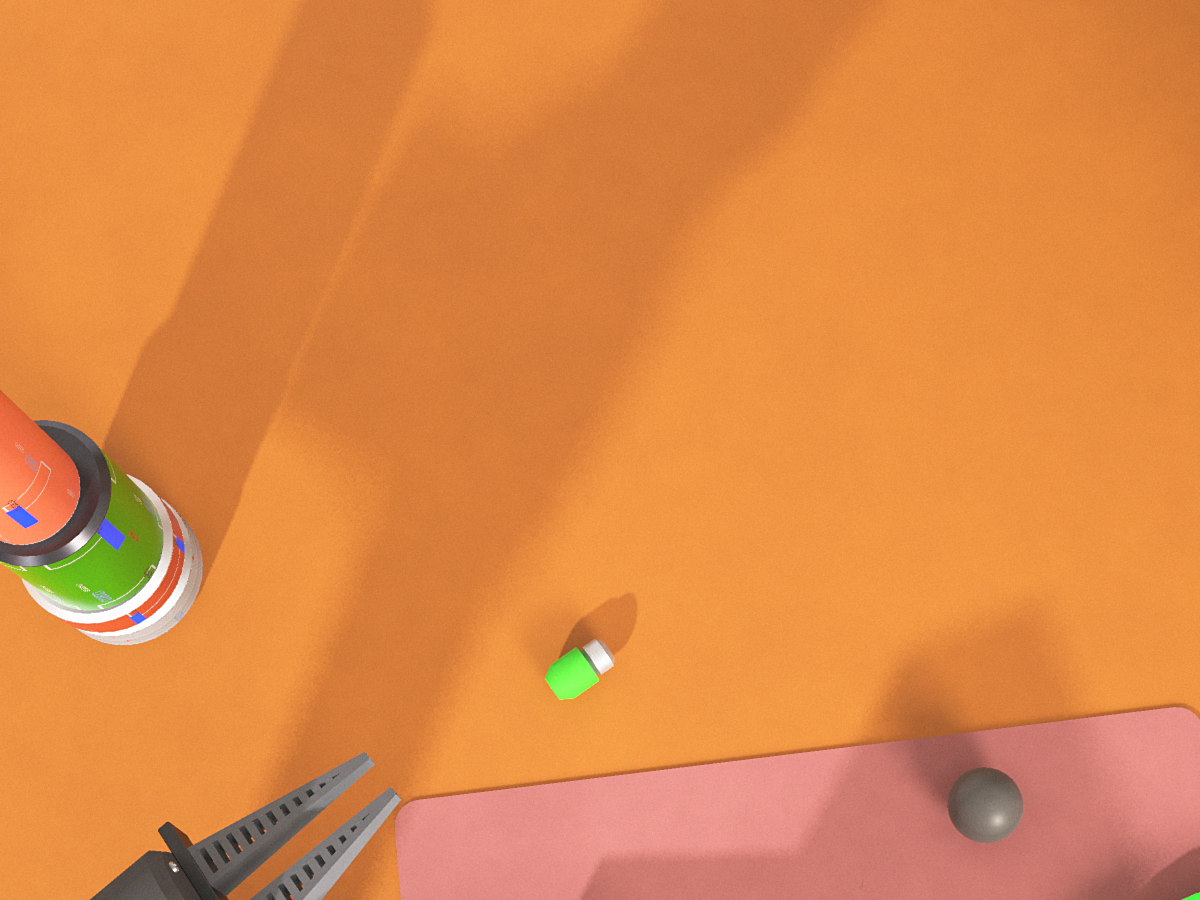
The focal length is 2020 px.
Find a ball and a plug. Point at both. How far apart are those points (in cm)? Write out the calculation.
Ball: pixel (985, 805), depth ≈ 105.4 cm
Plug: pixel (579, 669), depth ≈ 110.3 cm
Gap across the image ≈ 22.2 cm
Depth gap = 110.3 − 105.4 = 4.9 cm
Total distance = √(gap across the image² + depth gap²) = √(22.2² + 4.9²) = 22.7 cm
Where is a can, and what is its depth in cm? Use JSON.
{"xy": [95, 534], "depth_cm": 97.8}
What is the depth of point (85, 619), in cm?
107.7
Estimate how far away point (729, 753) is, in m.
1.11
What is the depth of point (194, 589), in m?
1.14
